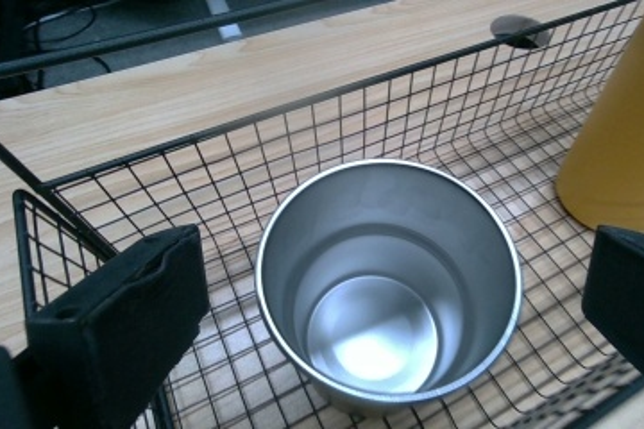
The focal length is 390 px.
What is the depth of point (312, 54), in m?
0.302
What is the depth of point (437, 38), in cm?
31.5
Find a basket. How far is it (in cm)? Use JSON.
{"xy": [474, 129], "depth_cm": 26.0}
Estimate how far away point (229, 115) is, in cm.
26.4
